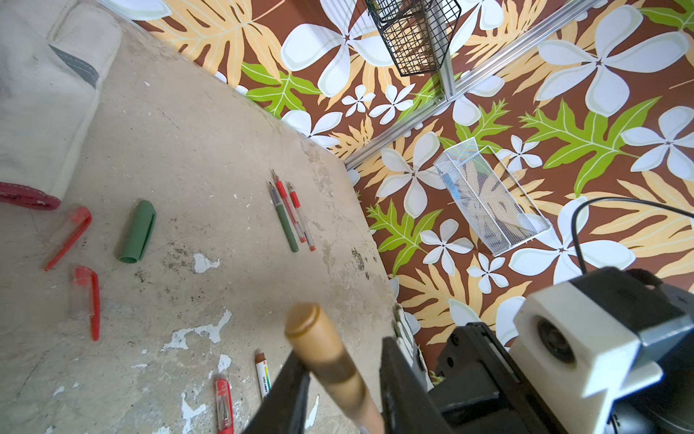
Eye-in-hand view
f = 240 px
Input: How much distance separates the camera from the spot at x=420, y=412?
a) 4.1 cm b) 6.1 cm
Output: b)
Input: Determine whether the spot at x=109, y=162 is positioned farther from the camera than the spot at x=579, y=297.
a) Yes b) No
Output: a)
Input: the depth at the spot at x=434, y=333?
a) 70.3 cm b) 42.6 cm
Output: a)
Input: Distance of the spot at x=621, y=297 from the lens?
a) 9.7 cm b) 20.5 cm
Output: a)
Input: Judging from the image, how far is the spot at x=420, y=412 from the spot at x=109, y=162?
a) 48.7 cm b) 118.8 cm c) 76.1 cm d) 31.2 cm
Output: d)
